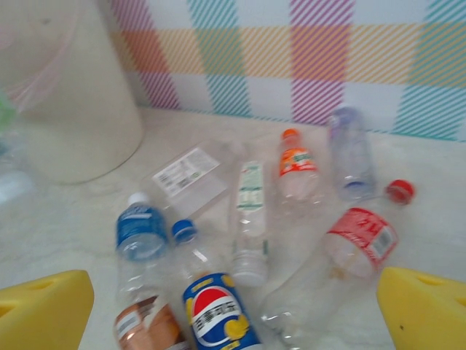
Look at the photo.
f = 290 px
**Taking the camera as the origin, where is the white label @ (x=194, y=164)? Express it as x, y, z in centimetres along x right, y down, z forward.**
(-5.2, -1.7, 42.9)

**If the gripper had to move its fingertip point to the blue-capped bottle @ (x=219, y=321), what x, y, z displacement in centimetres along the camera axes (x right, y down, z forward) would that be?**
(-1.1, 9.7, 16.7)

